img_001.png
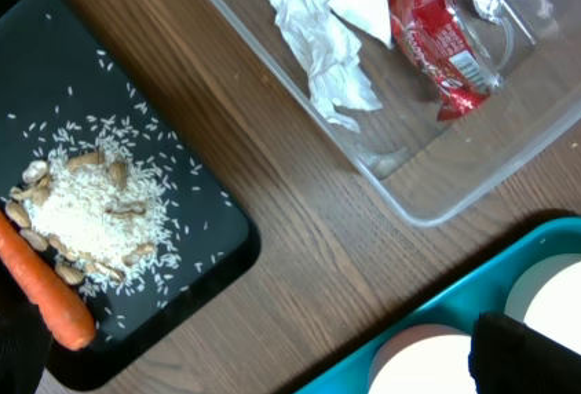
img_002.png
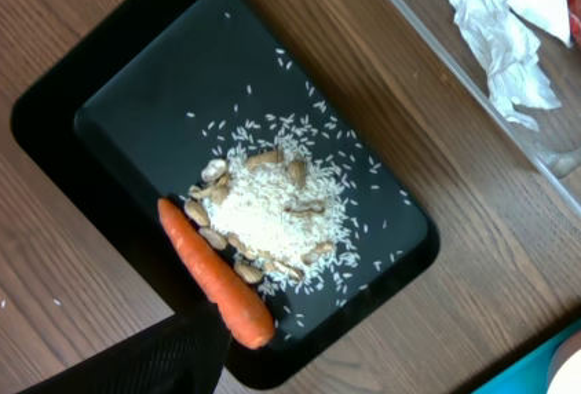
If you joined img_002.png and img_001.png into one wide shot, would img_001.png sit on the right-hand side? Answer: yes
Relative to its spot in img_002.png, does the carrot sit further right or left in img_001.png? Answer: left
